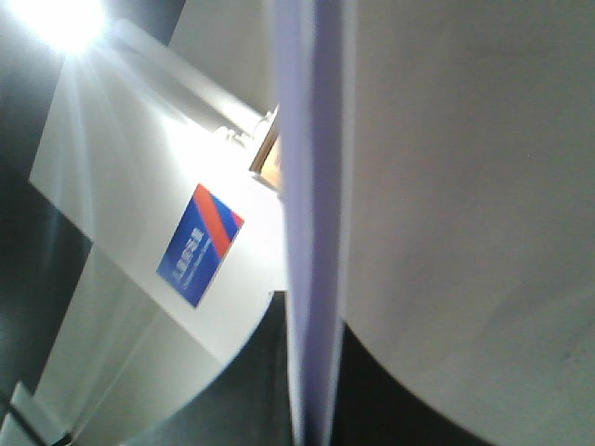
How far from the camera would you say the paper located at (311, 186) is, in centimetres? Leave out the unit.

11

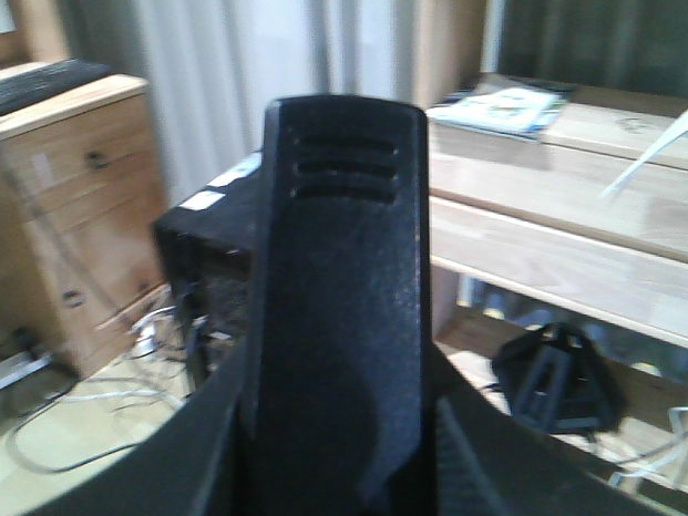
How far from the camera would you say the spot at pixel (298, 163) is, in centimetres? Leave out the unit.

10

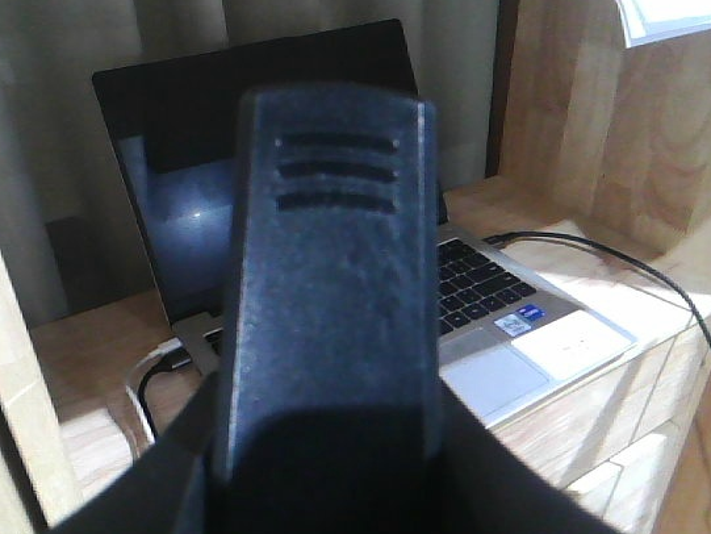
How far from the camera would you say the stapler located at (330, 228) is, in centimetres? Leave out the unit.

9

